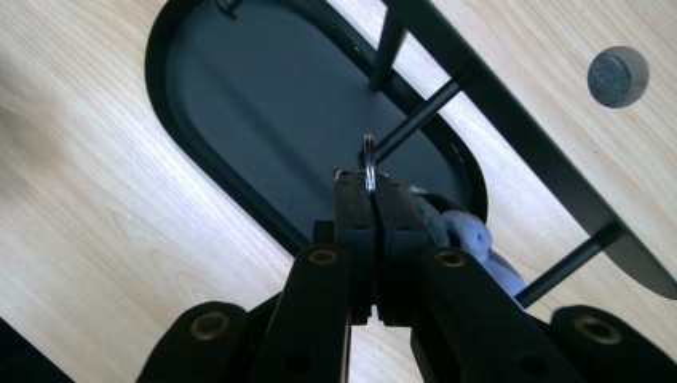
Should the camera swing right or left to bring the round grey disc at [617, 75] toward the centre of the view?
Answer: Right
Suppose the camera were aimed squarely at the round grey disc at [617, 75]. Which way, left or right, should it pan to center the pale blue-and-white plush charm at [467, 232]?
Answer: Left
